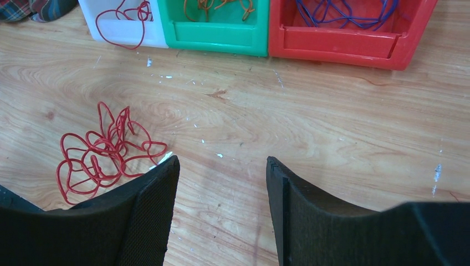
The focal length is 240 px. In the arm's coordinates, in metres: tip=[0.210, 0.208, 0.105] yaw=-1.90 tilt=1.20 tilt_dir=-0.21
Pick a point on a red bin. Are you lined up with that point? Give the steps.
Red bin: at (382, 48)
Where the gripper would land, going straight down: (255, 180)
Error right in the picture ≈ 0.119 m
Error up in the picture ≈ 0.100 m
Picture right, in the arm's axes = (cos(yaw), sin(yaw)) = (cos(-1.90), sin(-1.90)) = (-0.323, -0.946)
Picture up, in the arm's axes = (-sin(yaw), cos(yaw)) = (0.946, -0.323)
Move = error right × picture right + error up × picture up = 0.119 × (-0.323, -0.946) + 0.100 × (0.946, -0.323) = (0.056, -0.145) m
New position = tip + move = (0.210, 0.208) + (0.056, -0.145) = (0.266, 0.063) m
Length of the move = √(0.056² + (-0.145)²) = 0.155 m
Lined up (within 0.02 m)? 0.155 ≥ 0.02, so no
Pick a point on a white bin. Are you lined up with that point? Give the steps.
White bin: at (121, 31)
Where the gripper would land, going straight down: (255, 180)
Error right in the picture ≈ -0.154 m
Error up in the picture ≈ 0.181 m
Picture right, in the arm's axes = (cos(yaw), sin(yaw)) = (cos(-1.90), sin(-1.90)) = (-0.323, -0.946)
Picture up, in the arm's axes = (-sin(yaw), cos(yaw)) = (0.946, -0.323)
Move = error right × picture right + error up × picture up = -0.154 × (-0.323, -0.946) + 0.181 × (0.946, -0.323) = (0.221, 0.087) m
New position = tip + move = (0.210, 0.208) + (0.221, 0.087) = (0.431, 0.295) m
Length of the move = √(0.221² + 0.087²) = 0.238 m
Lined up (within 0.02 m)? 0.238 ≥ 0.02, so no
